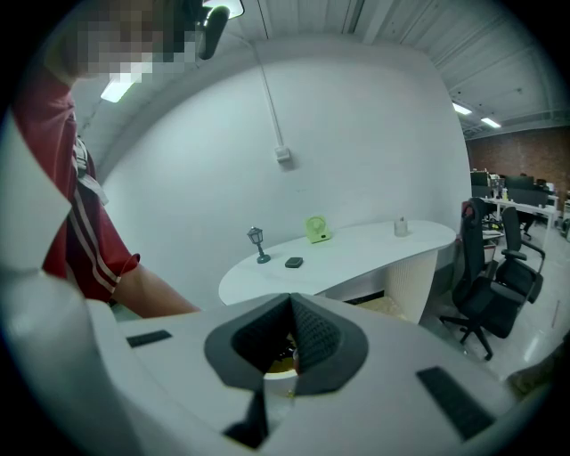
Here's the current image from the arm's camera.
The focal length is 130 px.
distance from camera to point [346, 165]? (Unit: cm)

about 84.1cm

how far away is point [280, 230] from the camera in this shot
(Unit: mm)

about 975mm

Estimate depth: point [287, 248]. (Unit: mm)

about 827mm

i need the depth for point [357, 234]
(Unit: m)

about 0.763m

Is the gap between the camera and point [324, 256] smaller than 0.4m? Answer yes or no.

no

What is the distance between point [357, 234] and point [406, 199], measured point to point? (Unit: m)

about 0.587m

